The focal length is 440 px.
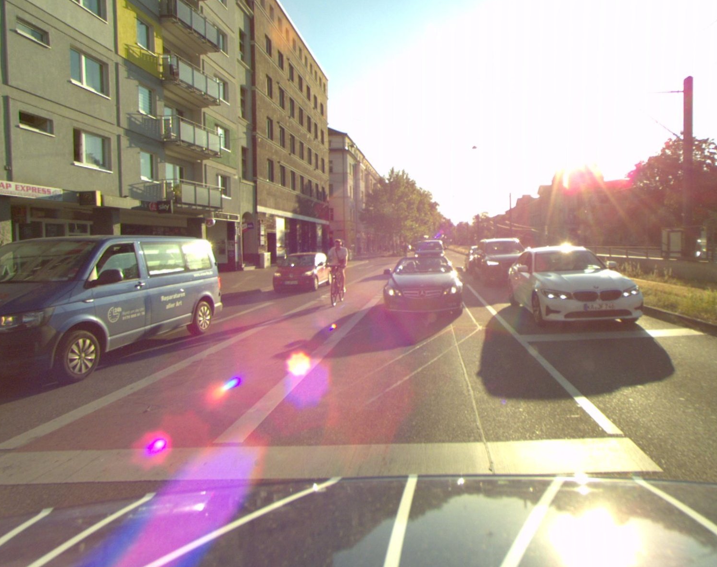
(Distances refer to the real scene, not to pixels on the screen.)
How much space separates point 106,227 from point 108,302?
1330 centimetres

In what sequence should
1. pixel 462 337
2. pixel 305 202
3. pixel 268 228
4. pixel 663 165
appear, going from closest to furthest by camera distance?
pixel 462 337 < pixel 268 228 < pixel 305 202 < pixel 663 165

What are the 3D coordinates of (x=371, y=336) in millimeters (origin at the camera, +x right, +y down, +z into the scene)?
(305, 1001, 8493)

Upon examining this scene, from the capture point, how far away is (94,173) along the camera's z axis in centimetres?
1699

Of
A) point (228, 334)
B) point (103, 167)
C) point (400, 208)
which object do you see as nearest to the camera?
point (228, 334)

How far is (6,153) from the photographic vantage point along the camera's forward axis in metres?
13.9

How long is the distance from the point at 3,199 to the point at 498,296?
15.0 metres

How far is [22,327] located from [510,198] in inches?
1970

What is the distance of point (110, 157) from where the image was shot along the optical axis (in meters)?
17.7

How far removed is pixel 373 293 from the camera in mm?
15879

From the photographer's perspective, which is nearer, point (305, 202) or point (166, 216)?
point (166, 216)

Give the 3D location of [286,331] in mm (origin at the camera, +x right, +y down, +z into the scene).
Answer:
(-1432, 974, 9561)

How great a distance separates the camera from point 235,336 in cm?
953

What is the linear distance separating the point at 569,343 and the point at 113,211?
57.3ft

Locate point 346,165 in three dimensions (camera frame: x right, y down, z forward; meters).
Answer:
(-1.29, -16.86, 62.32)

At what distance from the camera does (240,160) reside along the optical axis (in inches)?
1133

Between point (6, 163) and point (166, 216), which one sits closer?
point (6, 163)

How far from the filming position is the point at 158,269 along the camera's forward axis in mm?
8363

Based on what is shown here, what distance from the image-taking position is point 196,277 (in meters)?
9.10

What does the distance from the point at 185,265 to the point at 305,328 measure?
2.71 meters

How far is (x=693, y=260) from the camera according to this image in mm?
13931

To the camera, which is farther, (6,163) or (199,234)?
(199,234)

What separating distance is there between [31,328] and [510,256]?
540 inches
